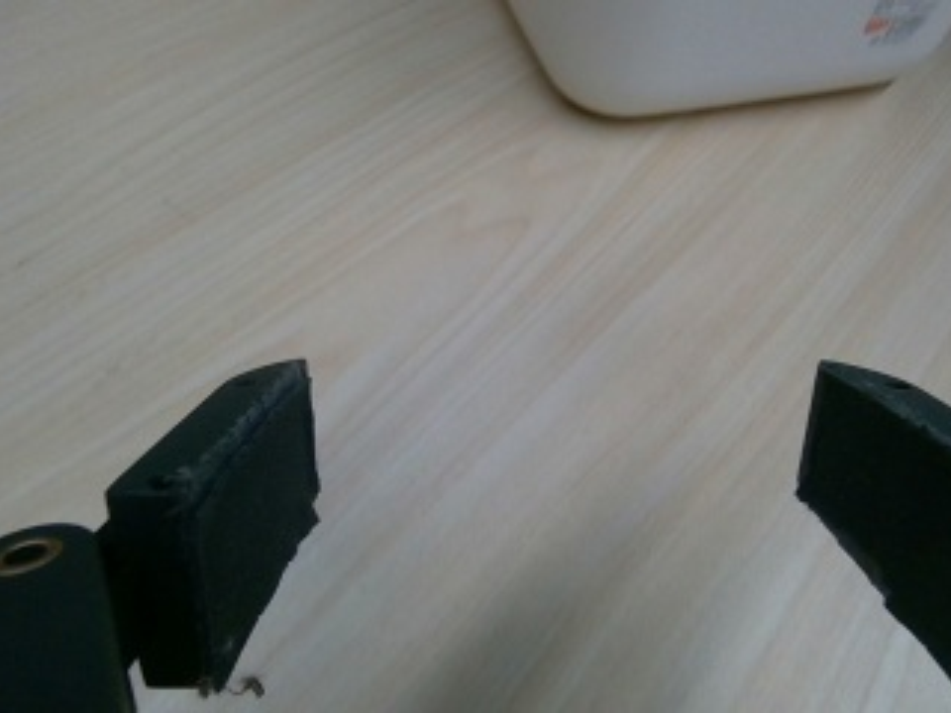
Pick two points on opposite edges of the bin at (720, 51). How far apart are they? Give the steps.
True span: about 15.2 cm
Opposite edges: (539, 59), (922, 59)
Span in the image = 922 - 539 = 383 px
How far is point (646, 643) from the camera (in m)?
0.153
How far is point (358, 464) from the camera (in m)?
0.176
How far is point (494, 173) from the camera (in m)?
0.239
